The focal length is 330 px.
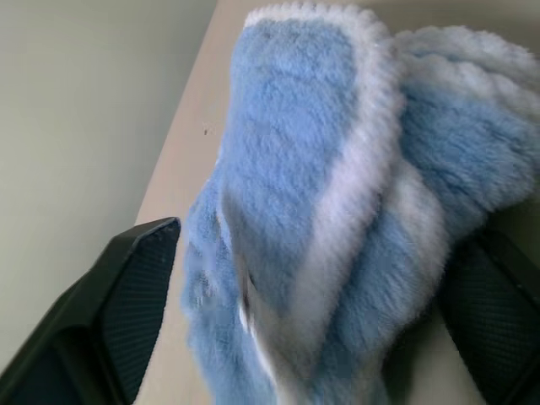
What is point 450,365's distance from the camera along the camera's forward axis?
82 millimetres

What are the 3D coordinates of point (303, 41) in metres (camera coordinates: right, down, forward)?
(0.009, -0.041, 0.084)

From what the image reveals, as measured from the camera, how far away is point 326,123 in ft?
0.24

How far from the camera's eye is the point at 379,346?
2.77 inches

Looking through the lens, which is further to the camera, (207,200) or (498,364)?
(207,200)

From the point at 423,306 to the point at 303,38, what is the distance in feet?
0.23

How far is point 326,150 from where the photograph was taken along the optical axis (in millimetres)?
72

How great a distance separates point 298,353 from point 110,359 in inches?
1.47

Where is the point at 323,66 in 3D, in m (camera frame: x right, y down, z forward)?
(0.013, -0.032, 0.077)

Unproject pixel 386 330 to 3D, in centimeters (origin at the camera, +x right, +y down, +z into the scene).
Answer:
(2.5, 2.7, 6.9)

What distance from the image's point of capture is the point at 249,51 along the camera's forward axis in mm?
103

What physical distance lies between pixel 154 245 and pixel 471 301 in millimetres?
73

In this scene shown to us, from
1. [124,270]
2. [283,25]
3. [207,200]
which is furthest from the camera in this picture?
[207,200]

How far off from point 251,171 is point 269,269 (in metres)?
0.03

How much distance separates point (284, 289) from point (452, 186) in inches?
1.68

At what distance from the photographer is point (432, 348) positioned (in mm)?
85

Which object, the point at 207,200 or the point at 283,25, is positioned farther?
the point at 207,200

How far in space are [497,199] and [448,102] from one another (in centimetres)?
2.3

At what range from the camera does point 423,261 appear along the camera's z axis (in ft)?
0.22

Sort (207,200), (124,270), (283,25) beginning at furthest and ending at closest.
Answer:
(207,200) > (283,25) > (124,270)

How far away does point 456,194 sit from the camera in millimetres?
70

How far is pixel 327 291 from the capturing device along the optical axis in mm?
69
